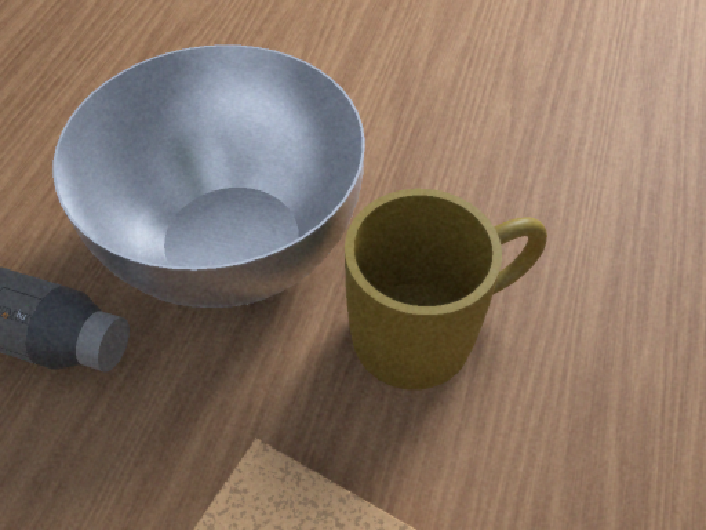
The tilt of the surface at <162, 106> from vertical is 14°.
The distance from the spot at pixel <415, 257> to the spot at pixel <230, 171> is 6 inches.
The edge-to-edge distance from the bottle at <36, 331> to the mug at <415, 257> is 5 inches.
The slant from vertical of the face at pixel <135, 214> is 41°.
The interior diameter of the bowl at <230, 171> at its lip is 6 inches.
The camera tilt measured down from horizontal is 55°.
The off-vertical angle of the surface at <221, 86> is 12°.
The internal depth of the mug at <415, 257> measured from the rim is 3 inches.
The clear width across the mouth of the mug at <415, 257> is 3 inches.
